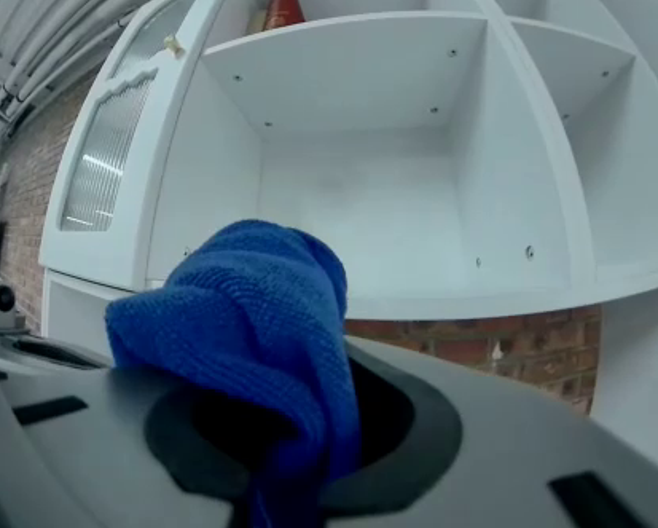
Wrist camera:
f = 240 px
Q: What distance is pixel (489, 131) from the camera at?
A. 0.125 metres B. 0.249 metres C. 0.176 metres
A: B
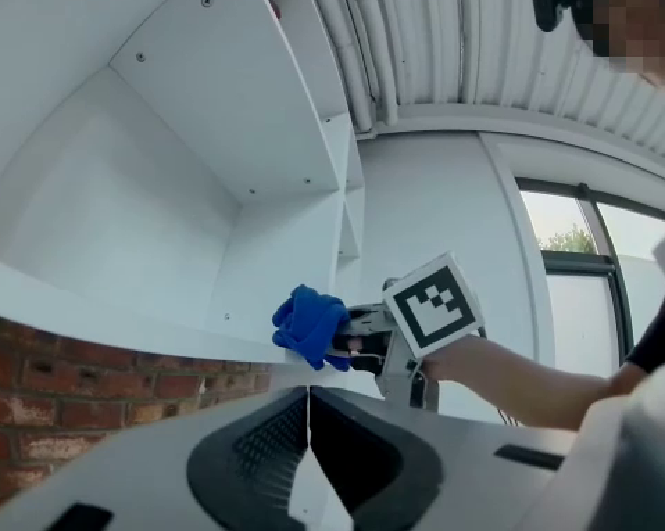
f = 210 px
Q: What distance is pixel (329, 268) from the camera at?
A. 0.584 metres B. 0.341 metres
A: B
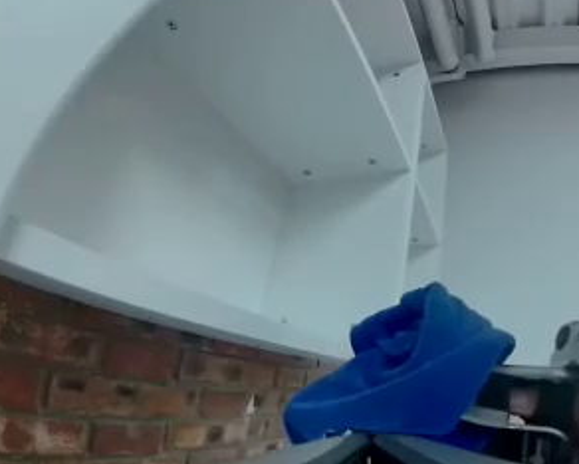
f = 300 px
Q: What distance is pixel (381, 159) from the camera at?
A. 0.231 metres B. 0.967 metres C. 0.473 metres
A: C
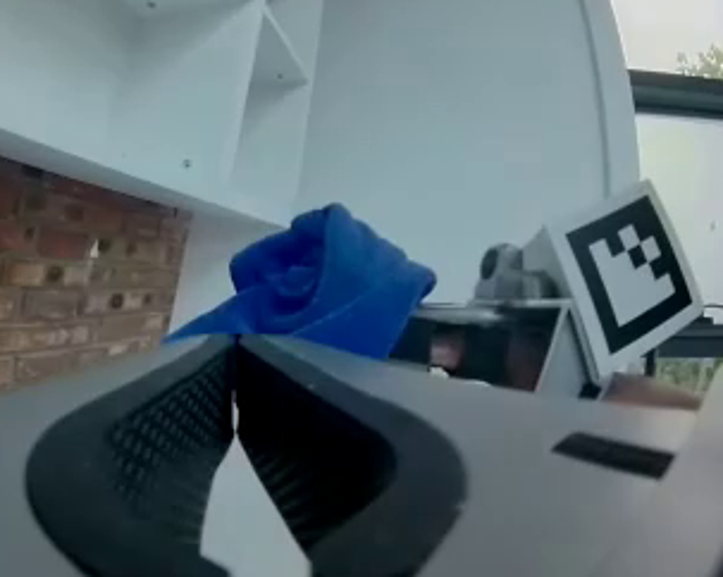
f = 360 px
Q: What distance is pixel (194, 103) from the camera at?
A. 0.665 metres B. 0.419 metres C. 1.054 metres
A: B
